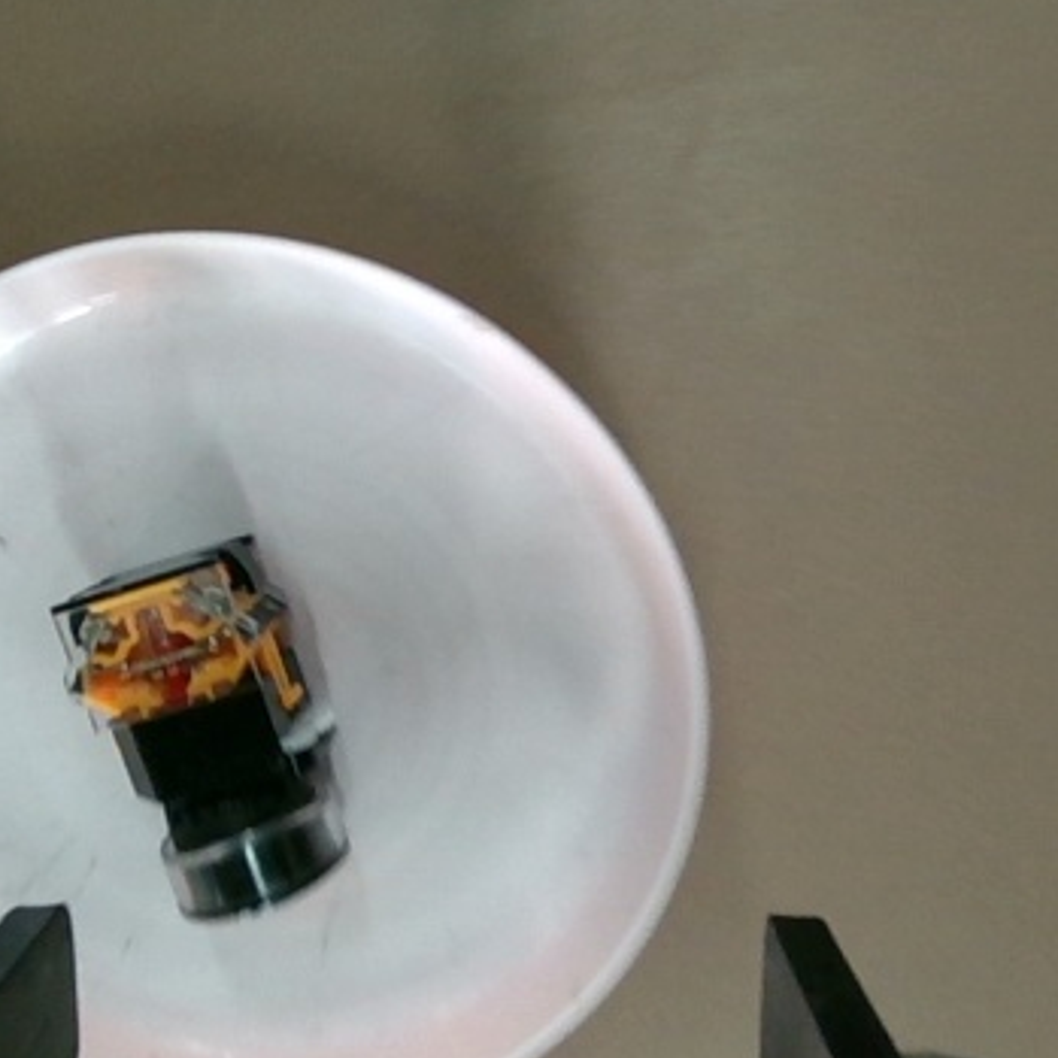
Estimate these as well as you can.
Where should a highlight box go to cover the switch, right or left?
Left

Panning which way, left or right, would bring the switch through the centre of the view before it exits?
Left

